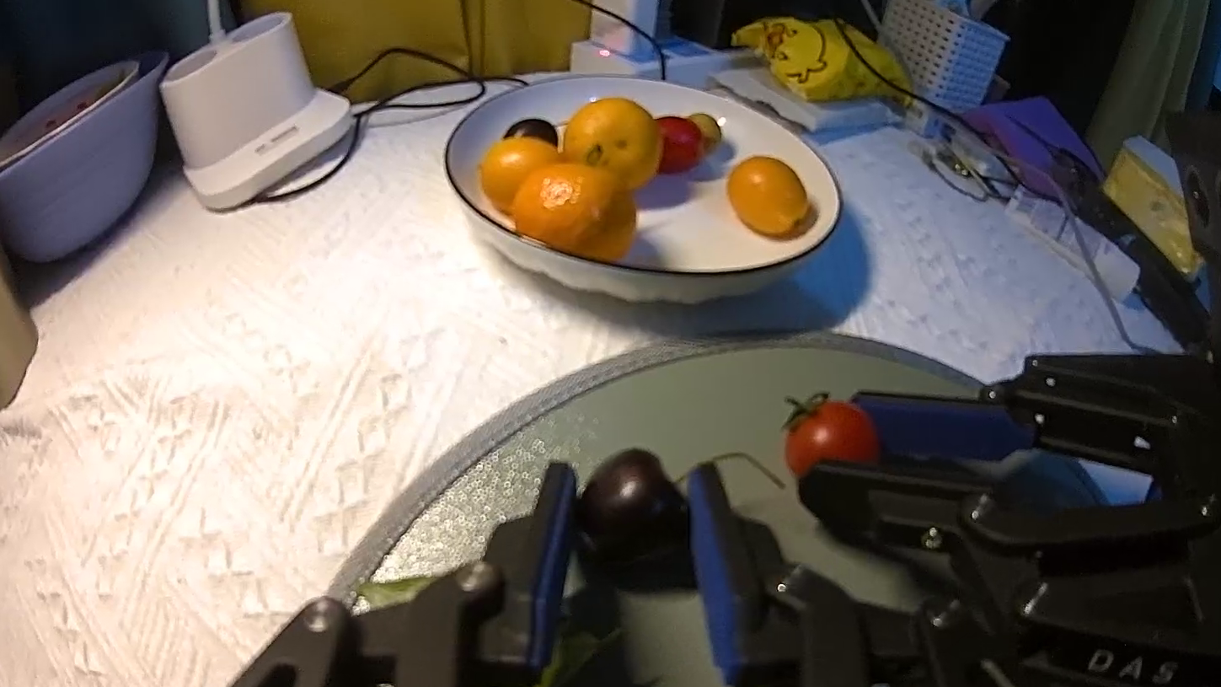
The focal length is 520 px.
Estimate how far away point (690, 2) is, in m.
0.330
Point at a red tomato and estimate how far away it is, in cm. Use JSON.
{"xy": [826, 430], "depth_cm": 13.2}
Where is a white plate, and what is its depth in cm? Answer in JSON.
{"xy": [690, 254], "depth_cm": 20.7}
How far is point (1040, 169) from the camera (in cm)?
30.1
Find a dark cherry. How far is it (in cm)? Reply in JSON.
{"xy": [629, 513], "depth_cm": 11.1}
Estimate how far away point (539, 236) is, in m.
0.164
